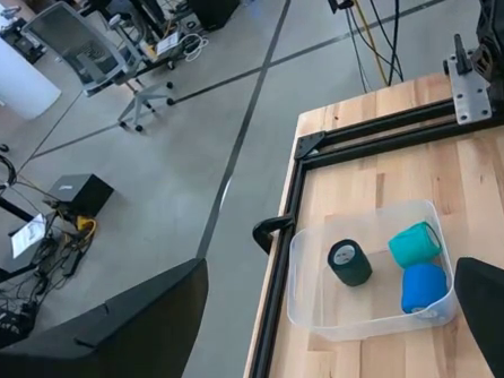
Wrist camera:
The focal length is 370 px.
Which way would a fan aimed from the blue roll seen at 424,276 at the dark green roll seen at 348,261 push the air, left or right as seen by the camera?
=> left
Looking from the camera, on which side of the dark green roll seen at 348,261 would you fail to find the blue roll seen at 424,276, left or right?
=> left
